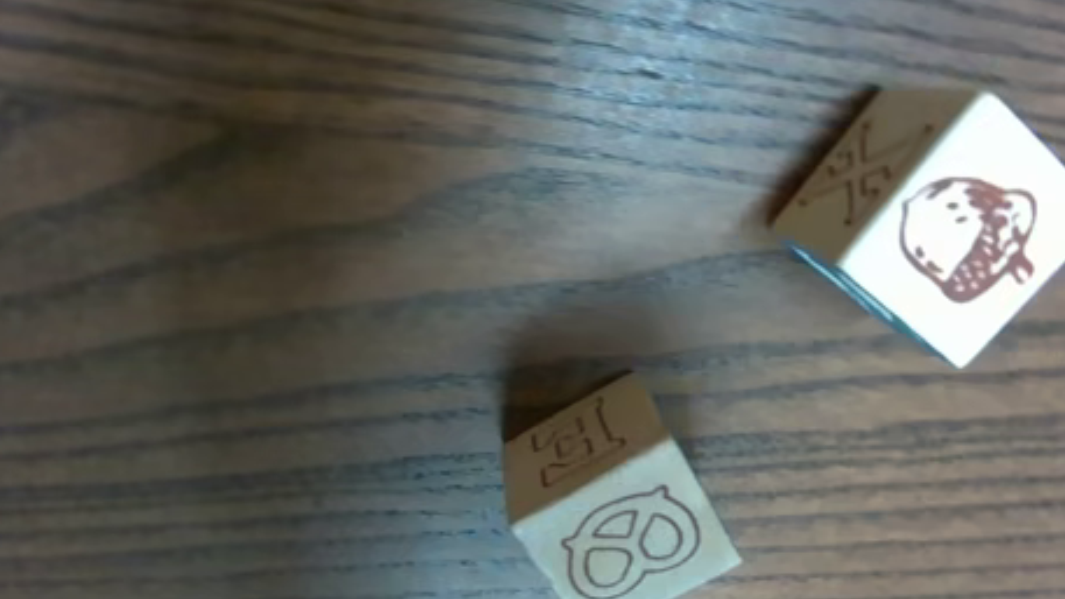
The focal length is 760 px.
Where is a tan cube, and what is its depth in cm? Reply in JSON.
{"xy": [937, 215], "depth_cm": 10.9}
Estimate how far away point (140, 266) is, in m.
0.13
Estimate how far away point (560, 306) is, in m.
0.14
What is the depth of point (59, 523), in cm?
14.8
